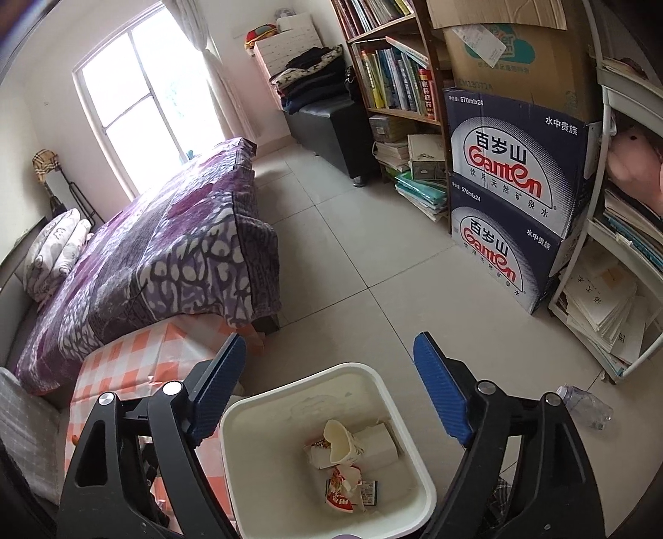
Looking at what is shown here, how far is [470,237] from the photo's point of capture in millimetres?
644

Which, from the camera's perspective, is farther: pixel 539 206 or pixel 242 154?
pixel 242 154

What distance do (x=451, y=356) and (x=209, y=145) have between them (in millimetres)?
2608

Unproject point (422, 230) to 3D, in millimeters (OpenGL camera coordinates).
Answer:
(312, 139, -835)

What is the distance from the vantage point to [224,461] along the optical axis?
23.4 centimetres

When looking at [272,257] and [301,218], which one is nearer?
[272,257]

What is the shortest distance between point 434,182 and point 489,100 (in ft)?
1.26

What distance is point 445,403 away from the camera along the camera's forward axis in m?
0.08

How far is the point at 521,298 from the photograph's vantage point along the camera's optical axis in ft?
1.68

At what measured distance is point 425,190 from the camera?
73.9cm

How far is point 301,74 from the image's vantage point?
4.114 feet

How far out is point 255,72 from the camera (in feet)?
5.59

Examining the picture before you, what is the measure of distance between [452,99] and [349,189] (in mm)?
766

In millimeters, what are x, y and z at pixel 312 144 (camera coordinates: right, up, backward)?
(-123, 814, -1513)

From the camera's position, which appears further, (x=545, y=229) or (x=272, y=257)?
(x=272, y=257)

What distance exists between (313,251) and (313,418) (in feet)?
2.09

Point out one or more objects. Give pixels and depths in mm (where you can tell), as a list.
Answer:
- plastic bottle (584,404)
- paper cup (338,442): 354 mm
- bin among wrappers (344,489): 315 mm

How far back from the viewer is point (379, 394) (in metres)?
0.27
